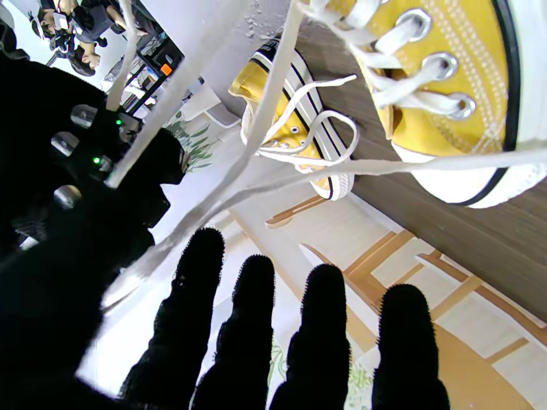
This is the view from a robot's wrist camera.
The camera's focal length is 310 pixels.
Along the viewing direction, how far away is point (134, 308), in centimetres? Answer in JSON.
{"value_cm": 52.1}
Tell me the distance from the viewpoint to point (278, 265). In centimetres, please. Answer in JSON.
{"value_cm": 45.7}
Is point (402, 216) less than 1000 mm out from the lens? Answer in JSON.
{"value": true}
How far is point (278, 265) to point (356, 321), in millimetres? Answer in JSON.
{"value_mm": 133}
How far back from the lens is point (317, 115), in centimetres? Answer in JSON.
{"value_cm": 33.8}
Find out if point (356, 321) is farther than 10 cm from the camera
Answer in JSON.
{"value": true}
